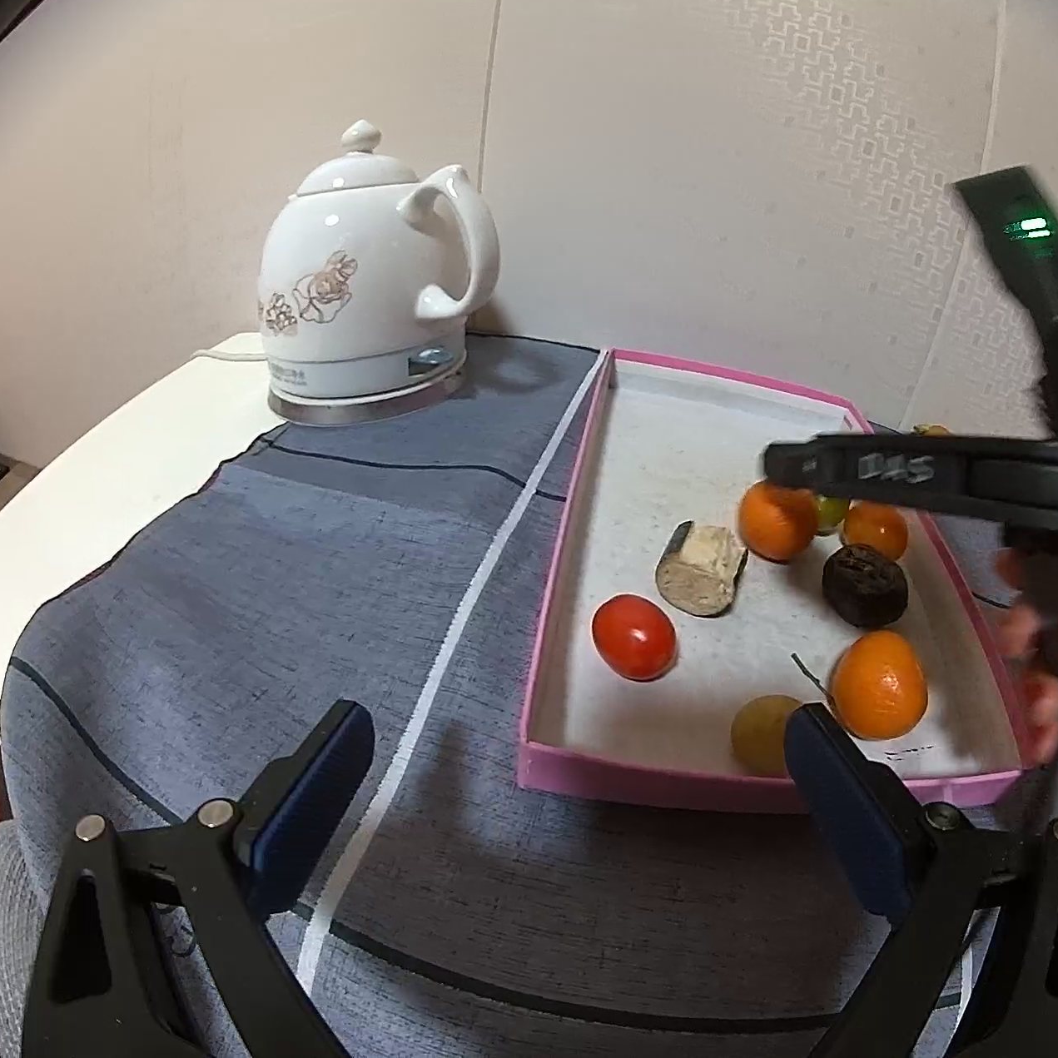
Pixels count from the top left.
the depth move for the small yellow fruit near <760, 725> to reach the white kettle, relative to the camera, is farther
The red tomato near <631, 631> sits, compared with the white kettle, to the right in the photo.
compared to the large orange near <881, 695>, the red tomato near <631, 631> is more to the left in this shot.
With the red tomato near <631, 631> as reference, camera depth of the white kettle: farther.
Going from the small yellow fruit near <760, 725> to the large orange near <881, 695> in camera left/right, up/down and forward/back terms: 1.8 inches to the right, 0.2 inches up and 0.0 inches forward.
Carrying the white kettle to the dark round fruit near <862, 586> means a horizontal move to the right in the frame.
